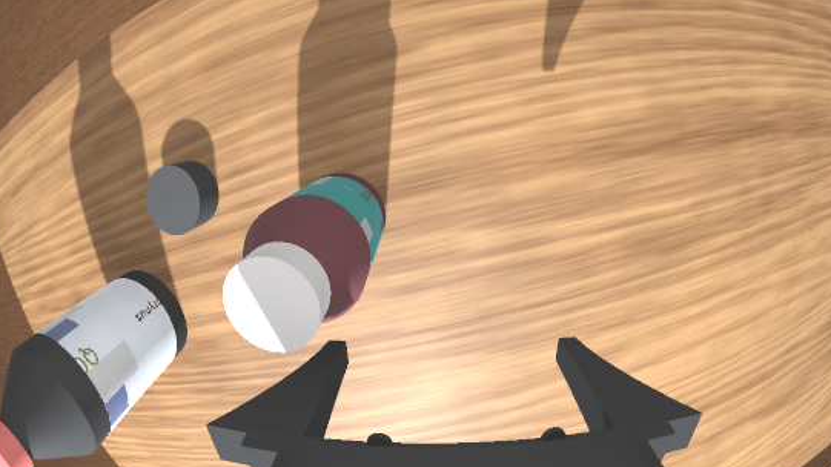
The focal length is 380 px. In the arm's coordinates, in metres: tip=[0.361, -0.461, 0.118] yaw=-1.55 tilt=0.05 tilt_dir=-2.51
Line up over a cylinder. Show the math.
Cylinder: pixel (182, 197)
Where the gripper would land: (440, 259)
Offset right in the image ≈ -0.137 m
Offset up in the image ≈ 0.044 m
Image right, in the arm's axes = (cos(yaw), sin(yaw)) = (cos(-1.55), sin(-1.55)) = (0.021, -1.000)
Image up, in the arm's axes = (-sin(yaw), cos(yaw)) = (1.000, 0.021)
Move = offset right × image right + offset up × image up = -0.137 × (0.021, -1.000) + 0.044 × (1.000, 0.021) = (0.041, 0.138) m
Goal = tip + move = (0.361, -0.461) + (0.041, 0.138) = (0.402, -0.323) m
Length of the move = √(0.041² + 0.138²) = 0.144 m
Lined up already (within 0.02 m)? 0.144 ≥ 0.02, so no
